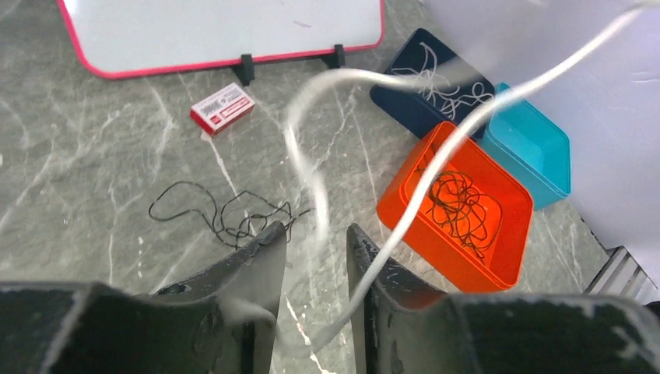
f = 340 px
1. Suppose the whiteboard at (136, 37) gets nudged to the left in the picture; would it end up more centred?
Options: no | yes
no
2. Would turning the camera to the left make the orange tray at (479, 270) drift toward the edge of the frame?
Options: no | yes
yes
